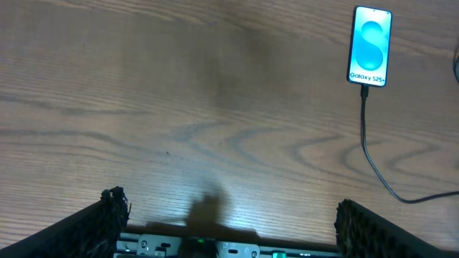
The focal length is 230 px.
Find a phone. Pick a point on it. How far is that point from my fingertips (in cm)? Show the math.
Where the fingertips would meet: at (228, 211), depth ≈ 9.5 cm
Phone: at (371, 24), depth ≈ 45.4 cm
Ahead = object depth − fingertip depth = 45.4 − 9.5 = 35.9 cm
Right of the fingertips ≈ 27.8 cm
Down from the fingertips ≈ -24.0 cm
Total distance = √(ahead² + right² + down²) = √(35.9² + 27.8² + (-24.0)²) = 51.4 cm
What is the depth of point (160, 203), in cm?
40.6
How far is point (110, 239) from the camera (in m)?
0.092
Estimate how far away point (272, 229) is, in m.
0.413
